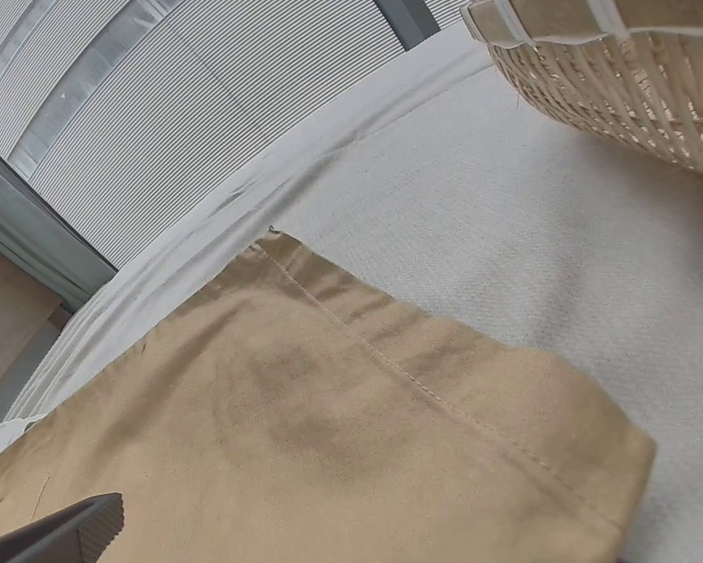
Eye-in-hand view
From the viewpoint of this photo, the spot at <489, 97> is 24.5 centimeters away.
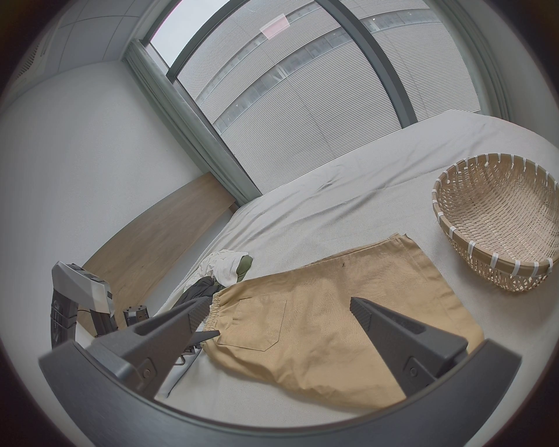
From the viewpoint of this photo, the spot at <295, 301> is 26.8 centimeters away.
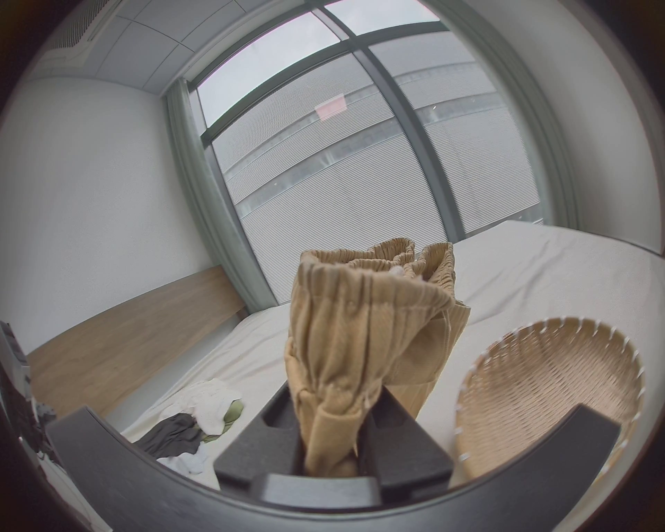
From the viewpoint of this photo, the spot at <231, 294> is 126.8 centimeters away.
